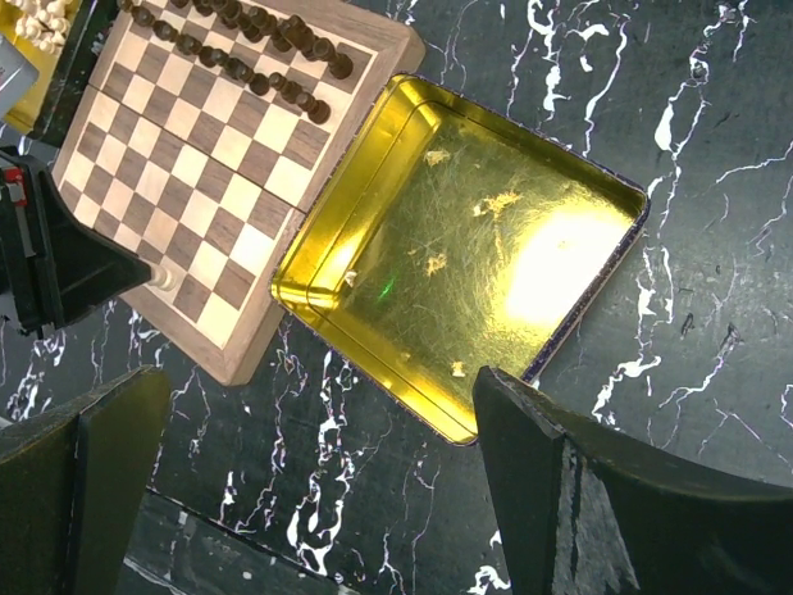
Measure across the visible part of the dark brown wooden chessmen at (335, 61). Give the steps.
Actual span: about 3.2 cm
Edges: (316, 41), (348, 74)
Apparent span = sqrt((348 - 316)^2 + (74 - 41)^2) = 46 px
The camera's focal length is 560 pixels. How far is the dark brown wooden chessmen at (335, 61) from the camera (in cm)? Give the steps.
Depth = focal length * actual span / apparent span = 560 * 3.2 / 46 = 39.0 cm
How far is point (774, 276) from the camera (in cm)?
29.2
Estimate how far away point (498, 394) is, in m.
0.127
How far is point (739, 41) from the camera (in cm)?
30.5
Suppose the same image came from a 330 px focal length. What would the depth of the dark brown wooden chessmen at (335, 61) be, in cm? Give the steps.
Depth = focal length * actual span / apparent span = 330 * 3.2 / 46 = 23.0 cm
